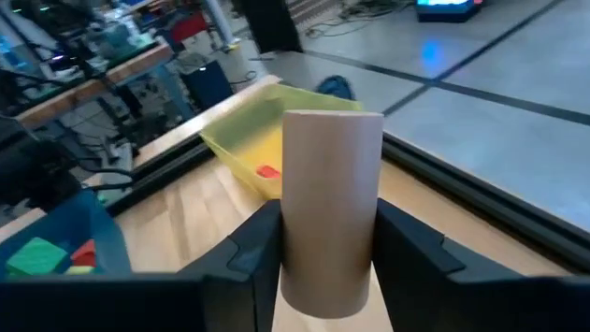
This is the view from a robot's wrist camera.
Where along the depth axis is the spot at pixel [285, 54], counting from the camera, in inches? 134.8
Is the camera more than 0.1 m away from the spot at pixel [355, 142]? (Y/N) N.
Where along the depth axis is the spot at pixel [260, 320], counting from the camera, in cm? 6.8
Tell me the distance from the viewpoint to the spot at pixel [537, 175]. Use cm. 119.4
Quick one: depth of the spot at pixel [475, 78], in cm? 182.0
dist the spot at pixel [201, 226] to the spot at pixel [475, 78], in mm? 1991
